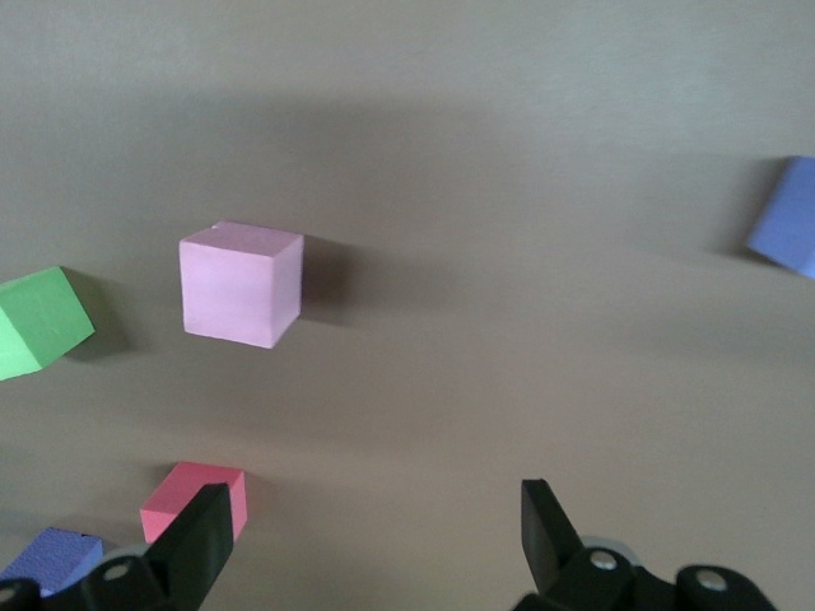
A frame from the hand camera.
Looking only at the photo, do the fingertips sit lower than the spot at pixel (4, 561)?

no

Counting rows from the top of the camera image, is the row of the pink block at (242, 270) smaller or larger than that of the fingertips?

smaller

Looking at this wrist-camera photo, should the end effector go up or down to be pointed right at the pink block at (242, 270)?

up

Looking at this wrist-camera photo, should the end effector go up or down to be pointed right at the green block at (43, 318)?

up

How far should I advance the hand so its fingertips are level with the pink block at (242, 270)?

14.5 centimeters

